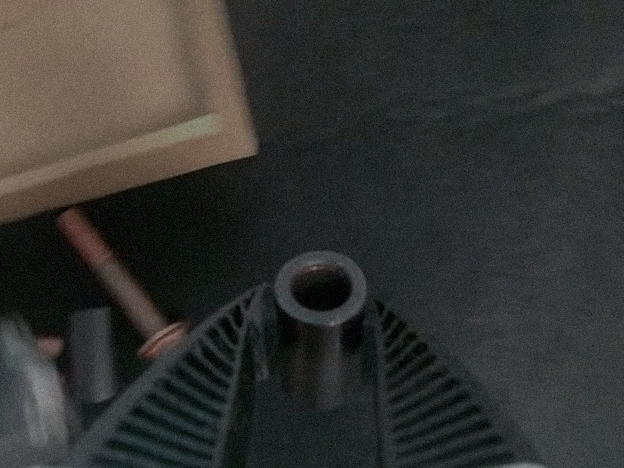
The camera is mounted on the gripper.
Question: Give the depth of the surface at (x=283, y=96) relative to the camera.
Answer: 23.0cm.

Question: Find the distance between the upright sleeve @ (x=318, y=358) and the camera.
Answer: 12.6cm.

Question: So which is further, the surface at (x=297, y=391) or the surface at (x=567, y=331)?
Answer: The surface at (x=567, y=331).

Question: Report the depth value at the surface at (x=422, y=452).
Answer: 8.7cm.

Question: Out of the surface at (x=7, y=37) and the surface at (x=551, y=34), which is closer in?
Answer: The surface at (x=551, y=34).

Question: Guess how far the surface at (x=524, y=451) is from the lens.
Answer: 8.5cm.

